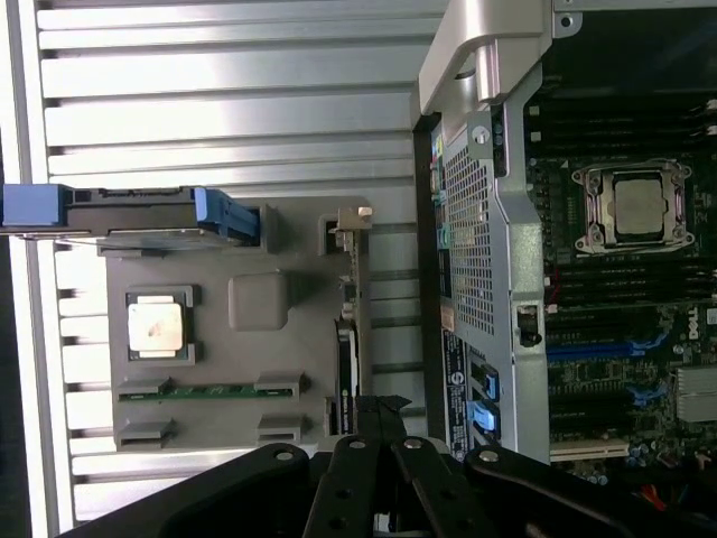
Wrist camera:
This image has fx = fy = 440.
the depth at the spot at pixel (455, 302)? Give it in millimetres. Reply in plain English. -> From the viewpoint of this photo, the spot at pixel (455, 302) is 313 millimetres away.
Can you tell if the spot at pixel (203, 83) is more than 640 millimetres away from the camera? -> No.
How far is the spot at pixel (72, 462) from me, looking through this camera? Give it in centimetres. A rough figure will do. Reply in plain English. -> The camera is separated from the spot at pixel (72, 462) by 38 centimetres.
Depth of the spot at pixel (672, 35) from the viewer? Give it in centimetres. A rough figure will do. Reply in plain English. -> Measured from the camera, the spot at pixel (672, 35) is 25 centimetres away.
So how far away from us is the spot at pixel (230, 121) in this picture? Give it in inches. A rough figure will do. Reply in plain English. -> Along the camera's viewing axis, the spot at pixel (230, 121) is 15 inches out.
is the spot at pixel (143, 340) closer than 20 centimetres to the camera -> No.
